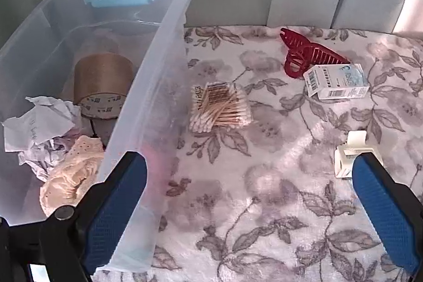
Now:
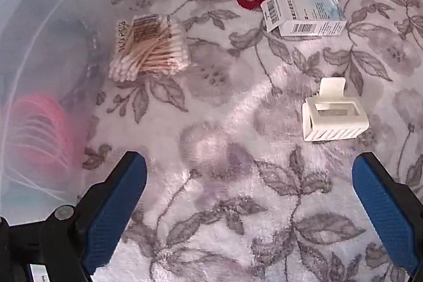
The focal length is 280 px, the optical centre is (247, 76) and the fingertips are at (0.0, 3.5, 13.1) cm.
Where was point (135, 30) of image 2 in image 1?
[209, 94]
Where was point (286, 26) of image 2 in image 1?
[323, 92]
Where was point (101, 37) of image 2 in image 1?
[179, 96]
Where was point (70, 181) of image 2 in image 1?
[159, 205]
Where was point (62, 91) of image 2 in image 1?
[150, 137]
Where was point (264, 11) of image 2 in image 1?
[306, 80]
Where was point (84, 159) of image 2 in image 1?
[168, 188]
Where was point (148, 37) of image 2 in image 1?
[219, 100]
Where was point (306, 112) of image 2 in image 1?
[337, 156]
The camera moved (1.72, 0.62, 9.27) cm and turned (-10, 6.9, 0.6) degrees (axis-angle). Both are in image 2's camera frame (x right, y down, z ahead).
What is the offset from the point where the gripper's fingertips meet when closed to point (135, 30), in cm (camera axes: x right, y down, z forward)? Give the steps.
Same point in image 1: (209, 94)
Lens distortion: too large to triangulate
Depth ≈ 25.9 cm
Right of the camera ≈ -11.2 cm
Down from the camera ≈ -4.6 cm
From the fingertips = (right, down, depth) - fingertips = (-11.2, -4.6, 25.9) - (0.0, 3.5, 13.1) = (-11.2, -8.1, 12.8) cm
Between the fingers? no
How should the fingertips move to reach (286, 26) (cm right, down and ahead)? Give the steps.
Same point in image 1: (323, 92)
Lens distortion: small
With the camera's turn undone = (323, 92) rotated by (10, -6.9, -0.6) degrees = (288, 43)
Disparity in y = 43 - 26 = 17 px
Pixels from centre = 43 - 76 = -33 px
Depth = (focal length × move down - pixels from centre × move ahead) / disparity = (280 × 0.62 - (-33) × 9.27) / 17 = (173.6 - (-305.91)) / 17 = 479.51 / 17 = 28.2 cm
Right of the camera ≈ 3.9 cm
Down from the camera ≈ -5.2 cm
From the fingertips = (right, down, depth) - fingertips = (3.9, -5.2, 28.2) - (0.0, 3.5, 13.1) = (3.9, -8.7, 15.1) cm
Between the fingers? no
